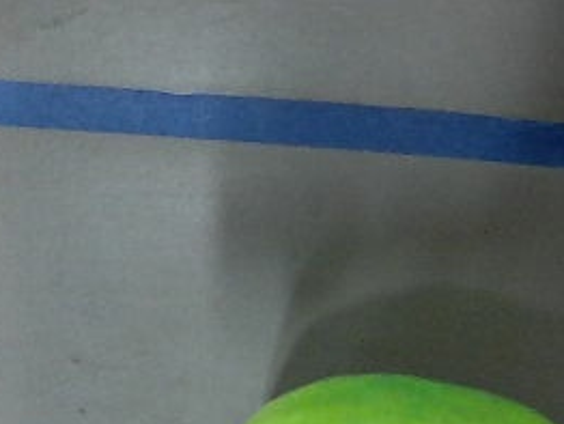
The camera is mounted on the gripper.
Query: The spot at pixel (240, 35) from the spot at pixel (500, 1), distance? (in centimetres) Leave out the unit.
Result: 5.6
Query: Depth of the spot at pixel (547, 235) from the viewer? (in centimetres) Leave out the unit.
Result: 21.4
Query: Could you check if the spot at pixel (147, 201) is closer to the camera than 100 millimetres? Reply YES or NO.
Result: NO.
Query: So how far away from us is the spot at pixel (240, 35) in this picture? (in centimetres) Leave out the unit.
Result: 21.1
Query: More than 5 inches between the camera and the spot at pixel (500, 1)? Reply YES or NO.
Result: YES.
